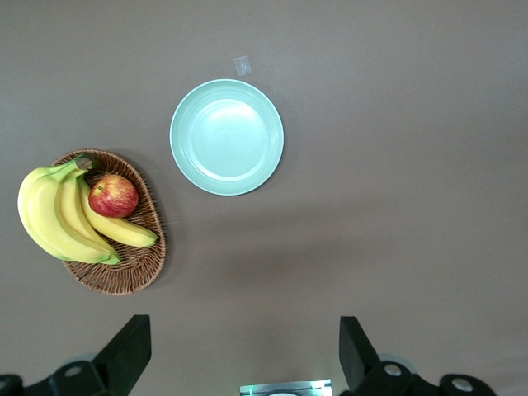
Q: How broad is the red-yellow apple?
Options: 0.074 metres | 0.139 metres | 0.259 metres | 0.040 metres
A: 0.074 metres
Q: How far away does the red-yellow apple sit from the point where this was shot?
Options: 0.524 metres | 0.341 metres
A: 0.524 metres
